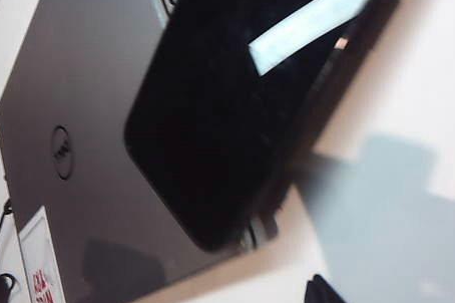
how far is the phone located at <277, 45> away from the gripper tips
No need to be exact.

around 10 cm

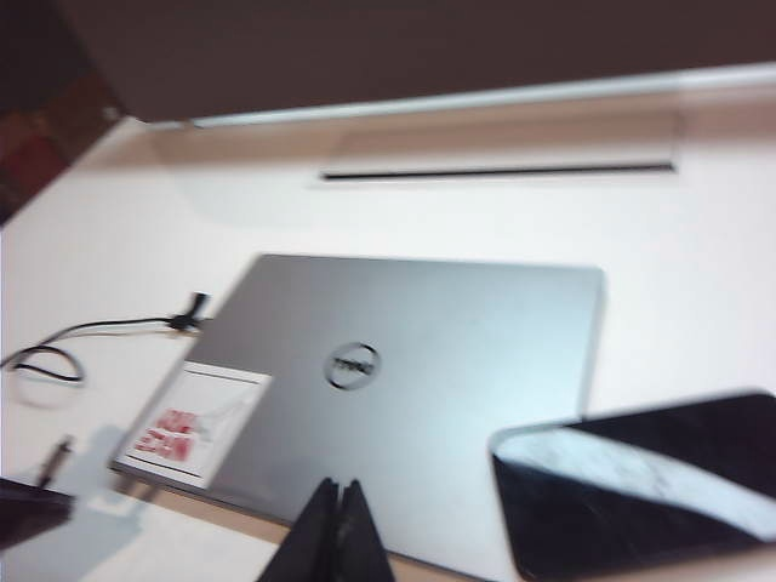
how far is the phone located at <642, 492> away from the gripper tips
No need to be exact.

around 25 cm

